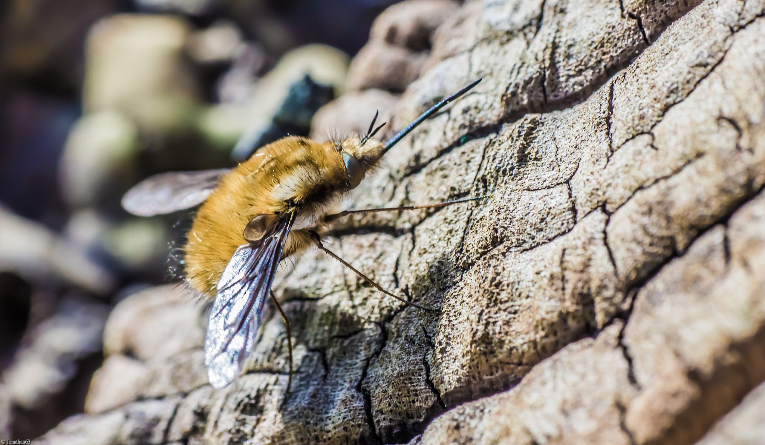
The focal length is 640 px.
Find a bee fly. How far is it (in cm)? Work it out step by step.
Location: (262, 226)
Edge pixels: (192, 286), (480, 79)
Apparent size = sqrt((480 - 192)**2 + (286 - 79)**2) = 355 px
True size ~ 1.7 cm
Distance = focal length * true size / apparent size = 640 * 1.7 / 355 = 3.1 cm
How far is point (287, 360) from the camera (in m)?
0.032
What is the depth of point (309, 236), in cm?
3.3
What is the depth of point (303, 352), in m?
0.031
